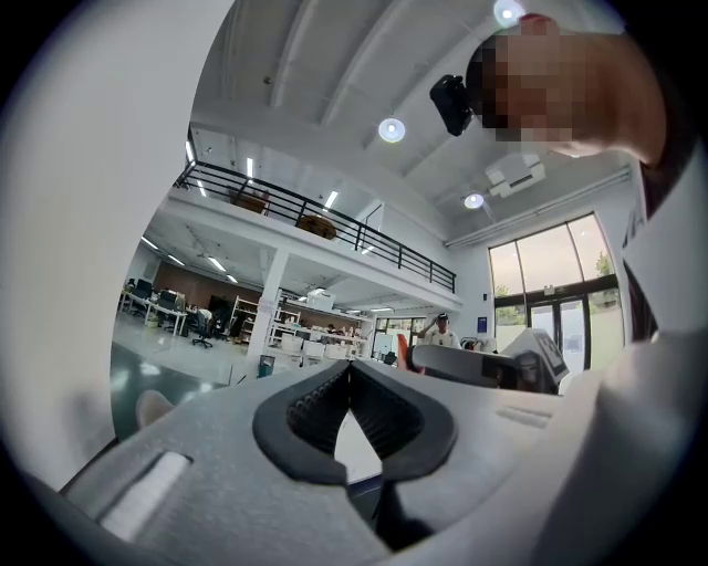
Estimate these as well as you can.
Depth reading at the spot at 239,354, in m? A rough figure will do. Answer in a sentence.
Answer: The distance between the lens and the spot at 239,354 is 4.8 m.
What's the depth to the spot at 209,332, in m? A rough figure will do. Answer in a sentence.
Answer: The camera is separated from the spot at 209,332 by 4.8 m.
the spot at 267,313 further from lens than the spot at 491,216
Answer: no
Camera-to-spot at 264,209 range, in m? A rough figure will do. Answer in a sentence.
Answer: The photo places the spot at 264,209 at a depth of 3.0 m.
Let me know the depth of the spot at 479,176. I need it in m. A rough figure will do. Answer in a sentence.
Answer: Looking through the camera, the spot at 479,176 is about 3.9 m away.
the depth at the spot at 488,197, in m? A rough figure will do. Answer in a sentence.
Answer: Measured from the camera, the spot at 488,197 is 4.2 m away.
